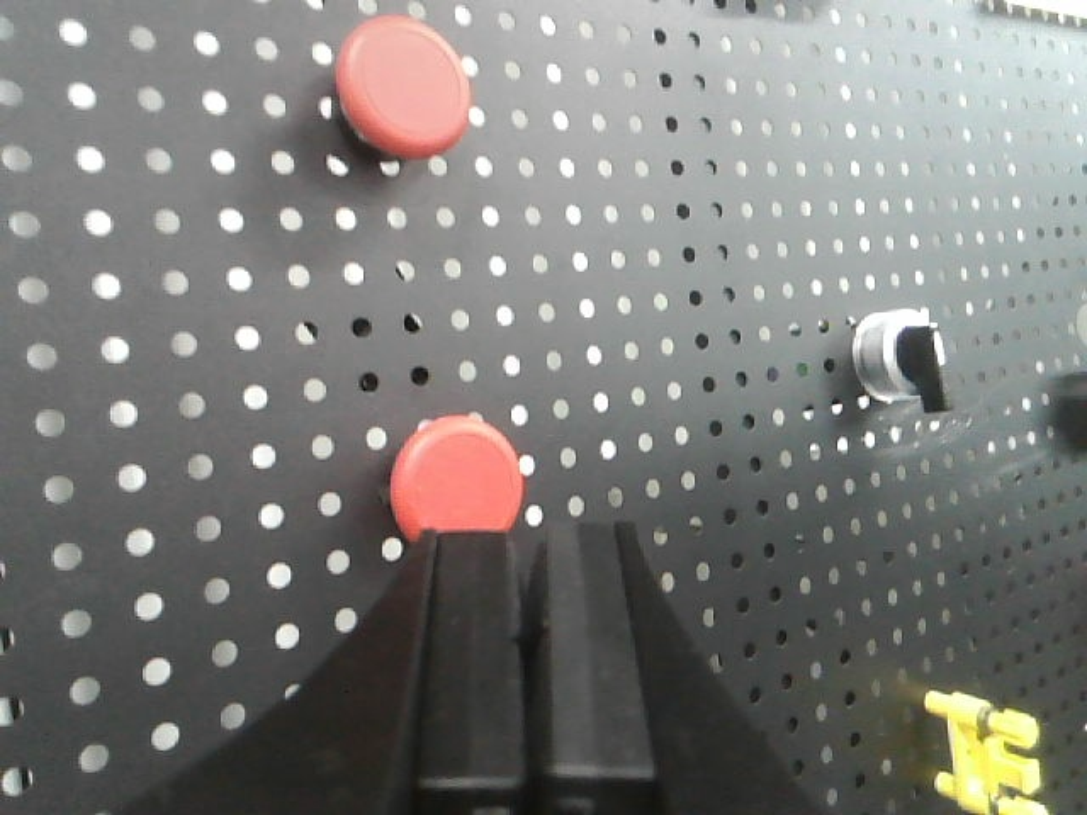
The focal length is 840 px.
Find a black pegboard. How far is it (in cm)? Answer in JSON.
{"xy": [629, 275], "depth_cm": 28.5}
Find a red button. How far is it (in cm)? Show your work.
Location: (401, 84)
Edges: (337, 86), (467, 86)
Span in the image = 467 − 337 = 130 px
Real span ≈ 3.7 cm
Depth = focal length × real span ÷ span in the image = 840 × 3.7 ÷ 130 = 23.9 cm
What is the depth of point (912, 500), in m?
0.354
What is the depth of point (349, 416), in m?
0.232
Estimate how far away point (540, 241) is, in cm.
26.8
